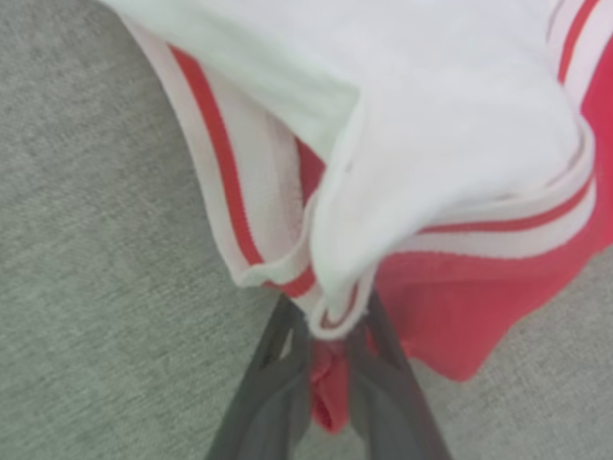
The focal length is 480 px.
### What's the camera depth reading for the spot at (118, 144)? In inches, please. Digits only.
4.5

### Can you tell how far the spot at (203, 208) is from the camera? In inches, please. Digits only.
4.5

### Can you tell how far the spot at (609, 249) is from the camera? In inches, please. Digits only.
5.2

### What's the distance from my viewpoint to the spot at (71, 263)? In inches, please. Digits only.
4.4

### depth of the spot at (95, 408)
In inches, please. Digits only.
4.4

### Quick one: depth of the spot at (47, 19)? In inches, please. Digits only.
4.4

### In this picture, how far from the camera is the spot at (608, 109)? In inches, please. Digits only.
4.8

